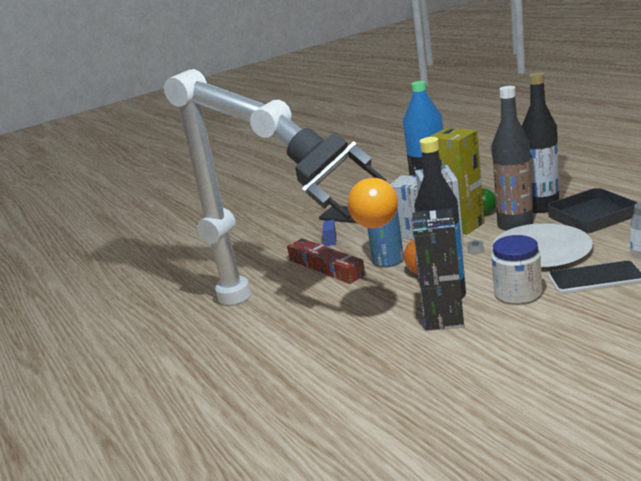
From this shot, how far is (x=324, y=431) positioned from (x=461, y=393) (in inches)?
8.27

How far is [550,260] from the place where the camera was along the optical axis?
1.310m

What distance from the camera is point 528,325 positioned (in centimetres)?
113.9

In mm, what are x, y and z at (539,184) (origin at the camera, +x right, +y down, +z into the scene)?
(478, -121, 1489)

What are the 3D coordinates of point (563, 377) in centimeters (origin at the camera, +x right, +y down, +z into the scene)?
(35.8, 20.2, 100.5)

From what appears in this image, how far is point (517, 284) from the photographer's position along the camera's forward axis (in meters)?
1.182

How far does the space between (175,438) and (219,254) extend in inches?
16.31

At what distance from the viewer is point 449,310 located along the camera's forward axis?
1.155 metres

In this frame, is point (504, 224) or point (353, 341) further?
point (504, 224)

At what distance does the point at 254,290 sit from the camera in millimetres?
1421

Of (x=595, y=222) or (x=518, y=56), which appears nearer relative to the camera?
(x=595, y=222)

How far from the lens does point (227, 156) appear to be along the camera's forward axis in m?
2.340

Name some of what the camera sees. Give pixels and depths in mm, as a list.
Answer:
- box (326, 260): 1405 mm
- block (329, 232): 1540 mm
- tray (592, 210): 1480 mm
- bottle (542, 147): 1452 mm

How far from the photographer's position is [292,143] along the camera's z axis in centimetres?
116.8

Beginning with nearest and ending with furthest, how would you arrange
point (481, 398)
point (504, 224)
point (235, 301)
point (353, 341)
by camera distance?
point (481, 398) < point (353, 341) < point (235, 301) < point (504, 224)

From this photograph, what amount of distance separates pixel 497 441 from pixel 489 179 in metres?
0.960

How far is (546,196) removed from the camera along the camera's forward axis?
149.9cm

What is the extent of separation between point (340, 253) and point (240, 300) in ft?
0.744
